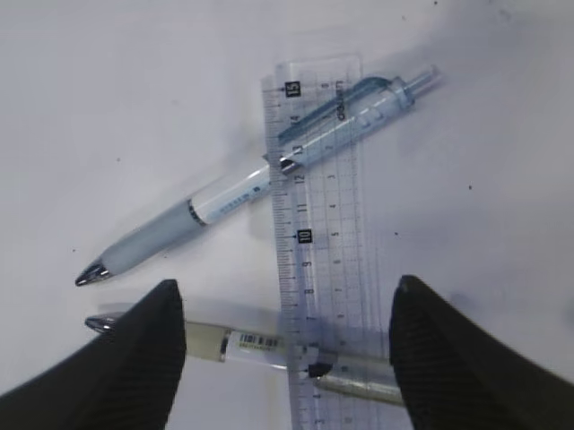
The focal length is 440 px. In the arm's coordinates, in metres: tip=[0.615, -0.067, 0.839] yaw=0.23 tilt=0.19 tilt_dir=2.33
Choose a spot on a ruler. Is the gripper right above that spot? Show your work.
Ruler: pixel (317, 208)
Going straight down, the gripper lands at: (293, 235)
Offset right in the image ≈ 0.009 m
Offset up in the image ≈ 0.010 m
Image right, in the arm's axes = (cos(yaw), sin(yaw)) = (cos(0.23), sin(0.23)) = (0.974, 0.228)
Image up, in the arm's axes = (-sin(yaw), cos(yaw)) = (-0.228, 0.974)
Move = offset right · image right + offset up · image up = 0.009 · (0.974, 0.228) + 0.010 · (-0.228, 0.974) = (0.006, 0.012) m
New position = tip + move = (0.615, -0.067) + (0.006, 0.012) = (0.621, -0.055) m
Distance to move = √(0.006² + 0.012²) = 0.013 m
Lined up (within 0.02 m)? 0.013 < 0.02, so yes
